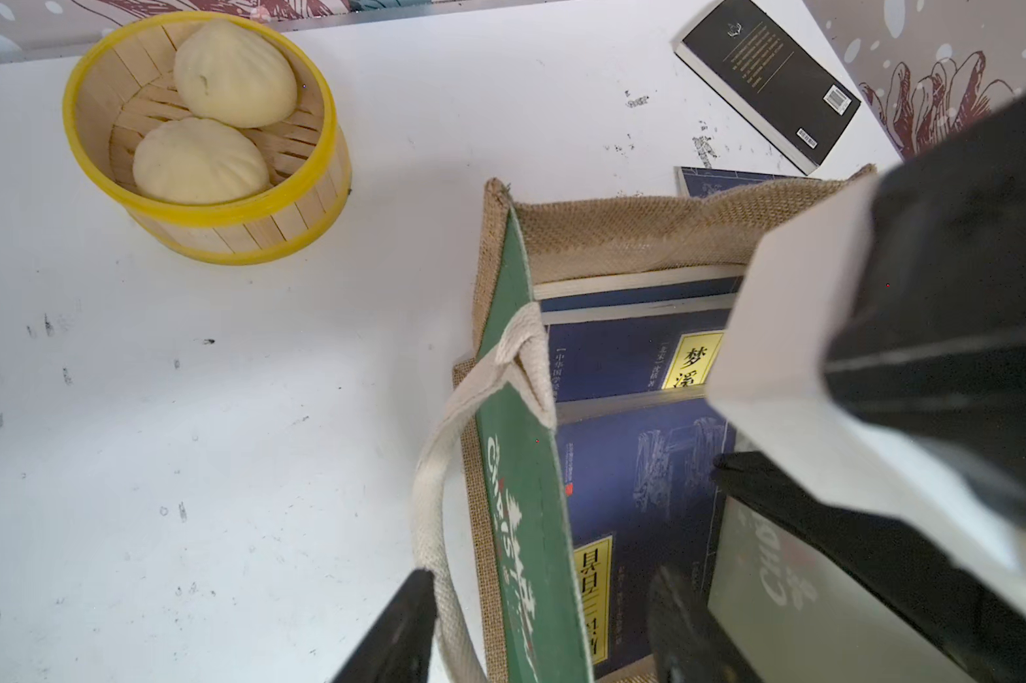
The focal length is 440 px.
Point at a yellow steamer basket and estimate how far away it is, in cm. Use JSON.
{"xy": [119, 92], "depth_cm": 32.2}
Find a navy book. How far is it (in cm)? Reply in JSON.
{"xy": [642, 497], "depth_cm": 26.7}
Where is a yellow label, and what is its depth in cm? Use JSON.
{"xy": [594, 554], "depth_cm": 26.6}
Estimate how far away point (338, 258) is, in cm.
36.2
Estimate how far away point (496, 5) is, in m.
0.491
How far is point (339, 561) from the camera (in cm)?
30.2
